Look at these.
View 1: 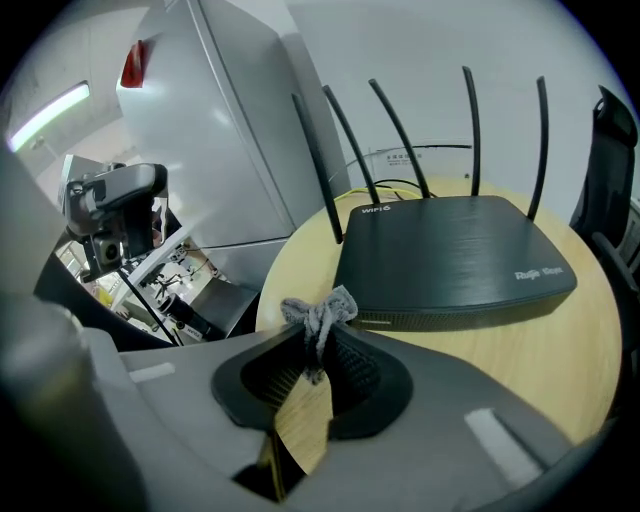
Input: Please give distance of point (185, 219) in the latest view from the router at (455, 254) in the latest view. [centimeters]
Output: 72.2
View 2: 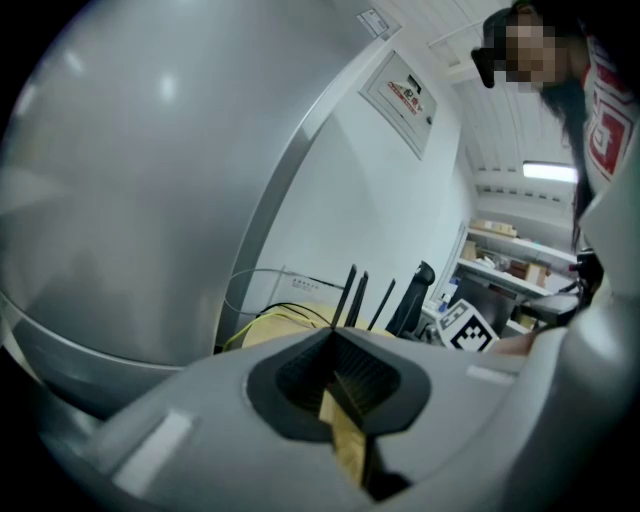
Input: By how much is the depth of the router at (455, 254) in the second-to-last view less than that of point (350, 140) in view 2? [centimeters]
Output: 37.4
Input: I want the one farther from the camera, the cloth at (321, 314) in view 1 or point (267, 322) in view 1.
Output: point (267, 322) in view 1
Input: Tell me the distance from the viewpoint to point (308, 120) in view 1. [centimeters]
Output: 13.4
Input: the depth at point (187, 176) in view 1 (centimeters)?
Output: 31.3
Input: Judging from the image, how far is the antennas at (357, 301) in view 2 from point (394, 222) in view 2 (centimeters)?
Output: 59.2
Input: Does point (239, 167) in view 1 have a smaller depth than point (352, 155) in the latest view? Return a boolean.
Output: True
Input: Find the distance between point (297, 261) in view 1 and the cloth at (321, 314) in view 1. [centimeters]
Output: 15.7
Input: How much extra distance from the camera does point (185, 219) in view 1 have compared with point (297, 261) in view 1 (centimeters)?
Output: 21.3
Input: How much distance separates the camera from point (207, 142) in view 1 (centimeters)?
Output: 24.0
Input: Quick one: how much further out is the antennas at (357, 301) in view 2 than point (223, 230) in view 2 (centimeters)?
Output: 4.9
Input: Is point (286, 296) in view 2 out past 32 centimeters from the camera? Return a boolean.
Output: True
